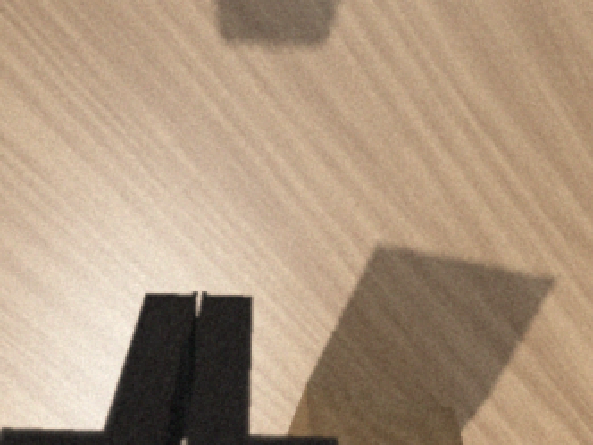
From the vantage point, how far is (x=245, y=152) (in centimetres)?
18.6

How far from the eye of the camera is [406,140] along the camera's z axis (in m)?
0.184

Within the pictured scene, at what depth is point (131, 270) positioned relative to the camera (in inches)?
8.12

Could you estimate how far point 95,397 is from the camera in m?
0.234

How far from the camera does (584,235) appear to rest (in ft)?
0.658

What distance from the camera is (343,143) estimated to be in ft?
0.606

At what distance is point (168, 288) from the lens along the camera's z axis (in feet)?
0.688
